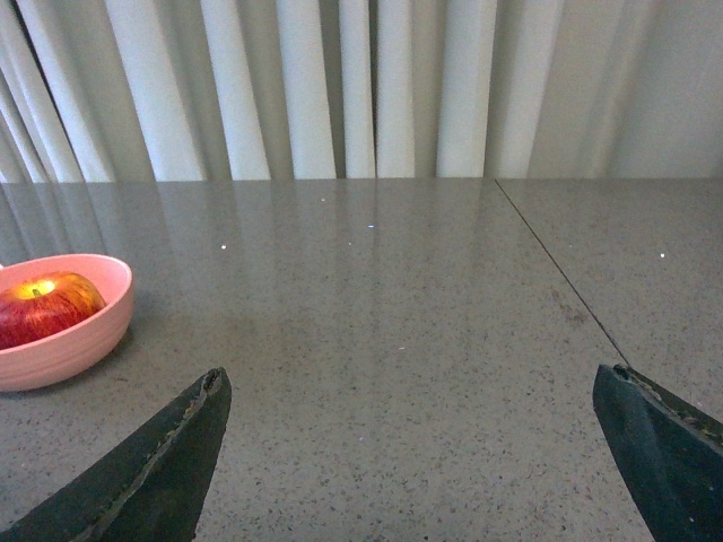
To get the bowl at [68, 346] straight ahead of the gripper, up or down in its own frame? down
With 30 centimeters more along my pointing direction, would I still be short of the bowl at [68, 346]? no
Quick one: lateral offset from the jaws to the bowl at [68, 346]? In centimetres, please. 20.3 left
